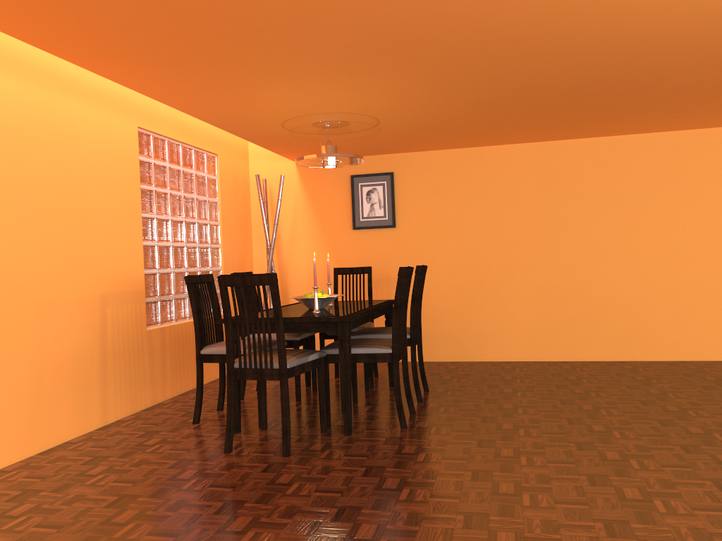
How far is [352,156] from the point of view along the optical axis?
148 inches

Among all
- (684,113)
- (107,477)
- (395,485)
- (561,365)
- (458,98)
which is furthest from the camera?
(561,365)

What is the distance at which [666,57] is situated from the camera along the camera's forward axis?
2.87 metres

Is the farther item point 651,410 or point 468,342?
point 468,342

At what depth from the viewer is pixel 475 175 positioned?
4990 millimetres

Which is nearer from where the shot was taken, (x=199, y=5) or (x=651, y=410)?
(x=199, y=5)

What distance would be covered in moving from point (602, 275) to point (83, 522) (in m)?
3.95

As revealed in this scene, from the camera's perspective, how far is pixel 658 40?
2631 millimetres

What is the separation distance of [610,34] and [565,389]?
2144 millimetres

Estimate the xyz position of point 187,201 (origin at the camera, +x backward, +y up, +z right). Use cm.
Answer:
(-440, 48, -122)

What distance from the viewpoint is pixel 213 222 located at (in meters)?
4.78

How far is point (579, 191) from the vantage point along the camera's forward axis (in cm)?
481

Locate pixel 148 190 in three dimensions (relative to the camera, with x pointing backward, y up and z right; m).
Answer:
(-3.92, 0.50, -1.33)

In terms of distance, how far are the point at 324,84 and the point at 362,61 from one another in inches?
15.0

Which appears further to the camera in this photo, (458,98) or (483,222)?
(483,222)

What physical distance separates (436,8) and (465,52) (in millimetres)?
522

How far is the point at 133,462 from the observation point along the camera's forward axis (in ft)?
8.93

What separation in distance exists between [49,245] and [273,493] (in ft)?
5.57

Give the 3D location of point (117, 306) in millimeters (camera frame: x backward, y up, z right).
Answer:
(-3546, -206, -1381)

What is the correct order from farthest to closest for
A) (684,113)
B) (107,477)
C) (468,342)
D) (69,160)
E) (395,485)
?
1. (468,342)
2. (684,113)
3. (69,160)
4. (107,477)
5. (395,485)

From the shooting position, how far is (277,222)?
16.6 ft

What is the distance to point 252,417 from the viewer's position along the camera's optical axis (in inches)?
136

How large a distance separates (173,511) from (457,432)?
138cm
